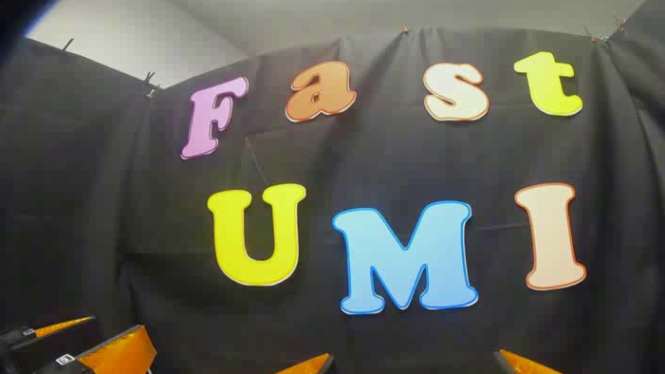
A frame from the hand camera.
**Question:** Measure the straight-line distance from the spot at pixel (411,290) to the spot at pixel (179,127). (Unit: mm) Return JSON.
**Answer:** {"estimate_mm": 963}

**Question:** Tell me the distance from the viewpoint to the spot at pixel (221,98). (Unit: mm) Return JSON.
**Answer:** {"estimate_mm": 994}

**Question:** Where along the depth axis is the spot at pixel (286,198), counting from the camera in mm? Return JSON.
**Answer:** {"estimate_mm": 801}

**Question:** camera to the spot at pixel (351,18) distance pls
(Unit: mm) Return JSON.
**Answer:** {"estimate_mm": 1973}

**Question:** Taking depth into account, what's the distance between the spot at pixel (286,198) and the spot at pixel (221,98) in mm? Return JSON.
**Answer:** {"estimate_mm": 524}

